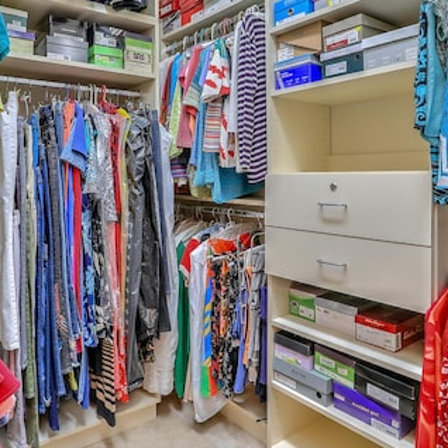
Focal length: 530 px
The physical length of the cardboard box at (372,413) comes to roughly 0.26 metres.
The hanging clothes rod at (66,86) and the striped shirt at (251,99) are 0.70 metres apart.
The estimate for the length of the striped shirt at (251,99) is 0.62 metres.
In this image, the depth of the striped shirt at (251,99) is roughly 1.95 metres.
